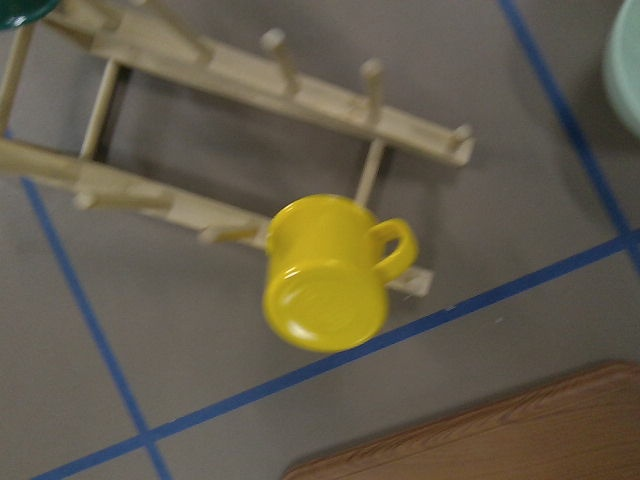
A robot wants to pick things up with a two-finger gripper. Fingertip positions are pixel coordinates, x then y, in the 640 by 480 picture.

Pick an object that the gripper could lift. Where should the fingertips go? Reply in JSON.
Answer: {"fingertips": [[259, 248], [401, 309]]}

